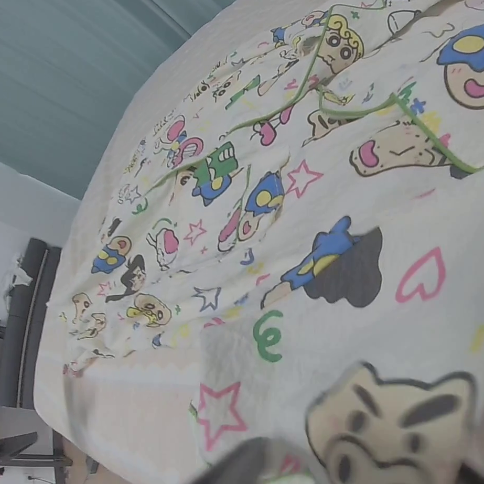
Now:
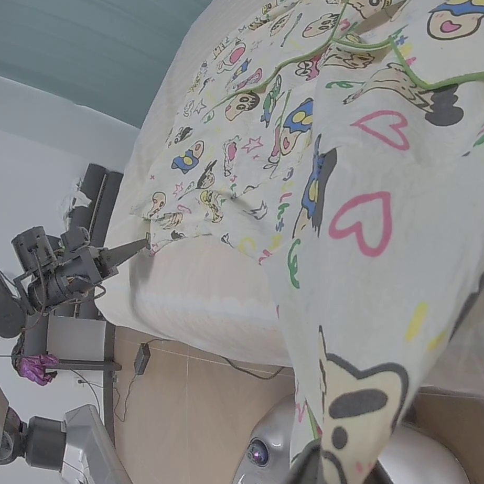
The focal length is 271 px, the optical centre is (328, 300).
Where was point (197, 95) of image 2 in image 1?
[133, 178]
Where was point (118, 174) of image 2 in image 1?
[58, 252]
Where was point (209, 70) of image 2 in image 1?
[146, 149]
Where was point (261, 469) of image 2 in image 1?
out of view
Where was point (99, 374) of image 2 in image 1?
[49, 471]
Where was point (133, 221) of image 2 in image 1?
[67, 326]
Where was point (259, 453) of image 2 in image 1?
out of view
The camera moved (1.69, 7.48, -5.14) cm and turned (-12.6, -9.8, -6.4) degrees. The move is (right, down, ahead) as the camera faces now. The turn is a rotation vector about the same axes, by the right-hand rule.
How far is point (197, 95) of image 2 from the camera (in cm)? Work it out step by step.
Match in image 1: (133, 178)
Lens distortion: too large to triangulate
Depth by eye ≈ 39.6 cm
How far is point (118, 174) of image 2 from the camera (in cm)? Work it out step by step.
Match in image 1: (58, 252)
Lens distortion: too large to triangulate
Depth by eye ≈ 172.2 cm
